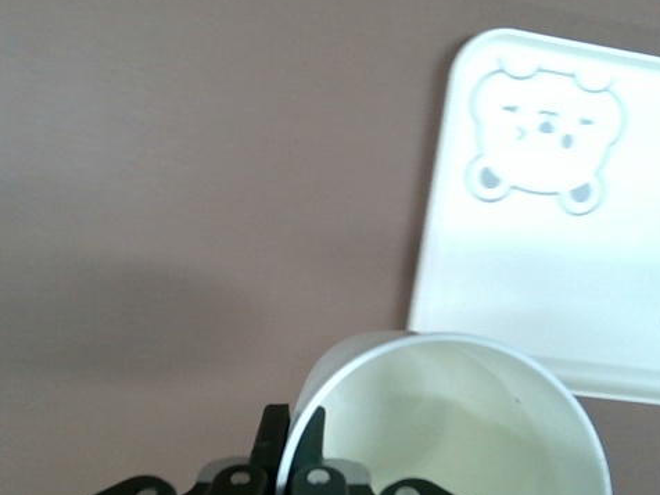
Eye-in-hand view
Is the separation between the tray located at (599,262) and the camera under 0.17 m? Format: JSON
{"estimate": false}
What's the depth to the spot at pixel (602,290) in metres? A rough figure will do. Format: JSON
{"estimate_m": 0.36}
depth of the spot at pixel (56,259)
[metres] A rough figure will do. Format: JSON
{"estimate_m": 0.33}
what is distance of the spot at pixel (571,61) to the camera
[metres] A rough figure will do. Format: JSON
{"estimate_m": 0.34}
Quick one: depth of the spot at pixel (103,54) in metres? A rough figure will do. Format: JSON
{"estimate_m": 0.32}
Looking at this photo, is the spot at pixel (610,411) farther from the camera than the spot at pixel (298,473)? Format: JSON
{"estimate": true}
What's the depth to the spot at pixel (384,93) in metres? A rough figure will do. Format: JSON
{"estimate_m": 0.33}
